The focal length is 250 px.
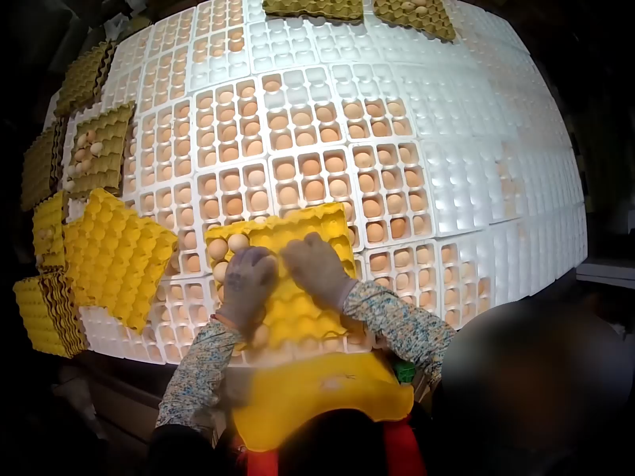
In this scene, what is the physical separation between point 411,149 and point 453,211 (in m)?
0.19

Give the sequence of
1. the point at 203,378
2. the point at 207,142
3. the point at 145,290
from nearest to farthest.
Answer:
the point at 203,378 → the point at 145,290 → the point at 207,142

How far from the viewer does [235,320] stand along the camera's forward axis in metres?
0.40

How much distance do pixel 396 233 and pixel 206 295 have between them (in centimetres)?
48.9

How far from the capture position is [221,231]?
49.1cm

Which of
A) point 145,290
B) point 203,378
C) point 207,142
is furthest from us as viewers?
point 207,142

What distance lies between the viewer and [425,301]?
580 mm

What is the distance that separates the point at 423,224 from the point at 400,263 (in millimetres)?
114

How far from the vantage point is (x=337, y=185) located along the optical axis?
55.2 centimetres

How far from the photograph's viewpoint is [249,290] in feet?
1.32

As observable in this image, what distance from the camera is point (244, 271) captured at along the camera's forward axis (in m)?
0.41

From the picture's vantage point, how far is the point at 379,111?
0.56 m

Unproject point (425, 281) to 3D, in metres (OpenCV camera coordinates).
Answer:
(0.275, 0.109, 0.573)

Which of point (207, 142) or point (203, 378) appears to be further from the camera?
point (207, 142)

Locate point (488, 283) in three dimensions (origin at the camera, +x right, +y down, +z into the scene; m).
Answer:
(0.477, 0.128, 0.546)

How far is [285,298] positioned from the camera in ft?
1.65

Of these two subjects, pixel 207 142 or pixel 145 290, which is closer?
pixel 145 290

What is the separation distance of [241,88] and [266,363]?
0.72 m

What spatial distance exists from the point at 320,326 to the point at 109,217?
0.58 m

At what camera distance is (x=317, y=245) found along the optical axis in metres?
0.43

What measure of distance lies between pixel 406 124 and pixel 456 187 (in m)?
0.21

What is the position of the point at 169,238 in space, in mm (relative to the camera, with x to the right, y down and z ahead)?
(-354, 2, 509)

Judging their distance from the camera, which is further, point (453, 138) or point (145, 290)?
point (453, 138)
